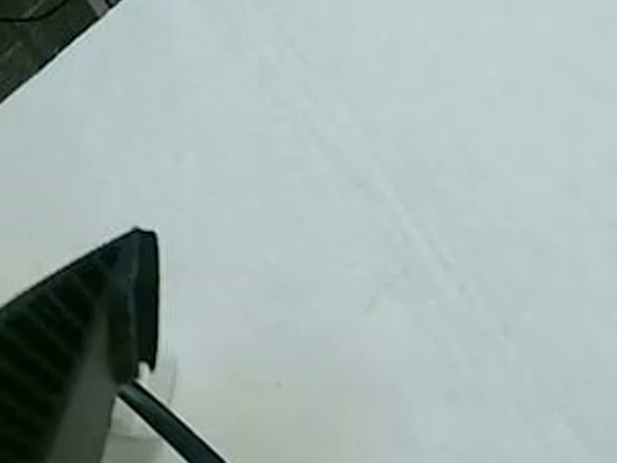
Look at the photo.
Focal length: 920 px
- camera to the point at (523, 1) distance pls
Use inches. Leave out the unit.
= 12.2
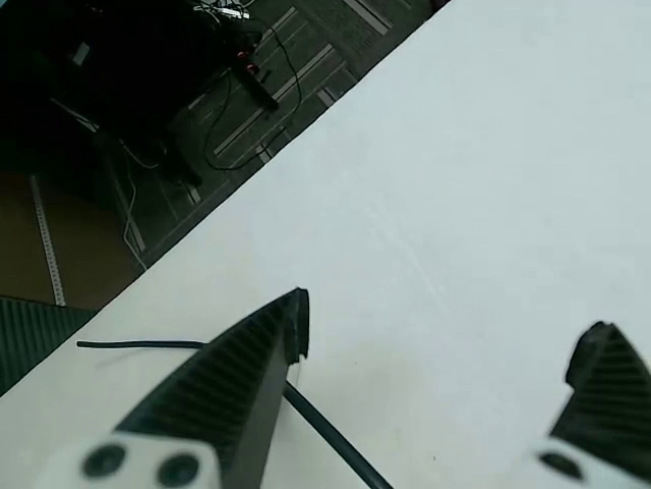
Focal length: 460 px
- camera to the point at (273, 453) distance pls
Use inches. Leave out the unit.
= 11.4
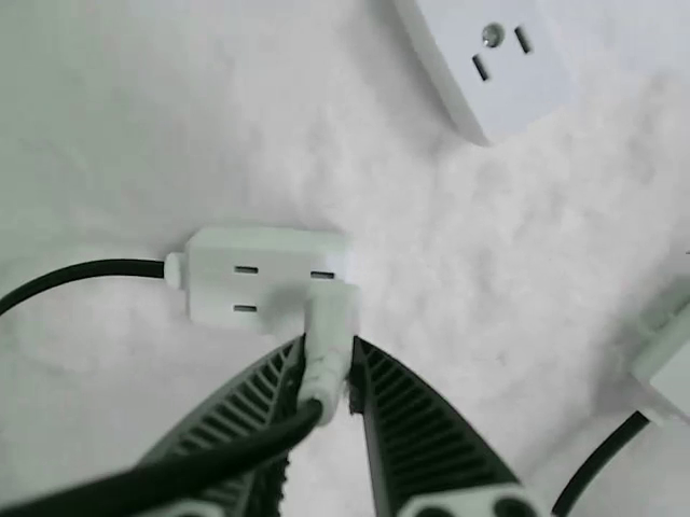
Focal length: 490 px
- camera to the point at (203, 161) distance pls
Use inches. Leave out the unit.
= 5.8
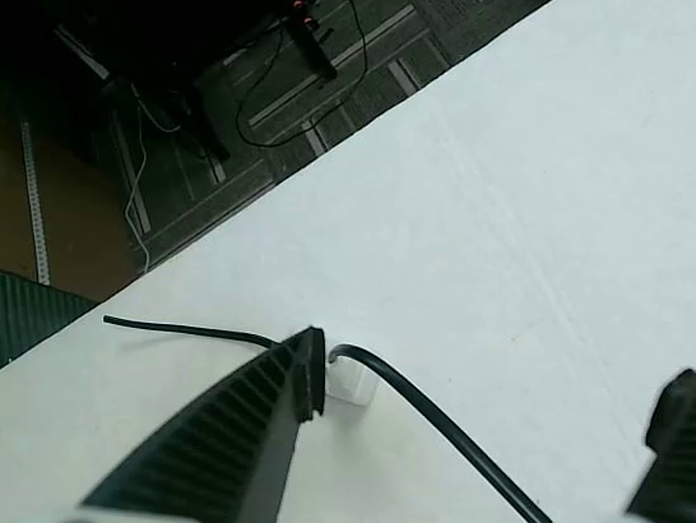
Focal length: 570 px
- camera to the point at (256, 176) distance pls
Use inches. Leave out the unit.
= 56.8
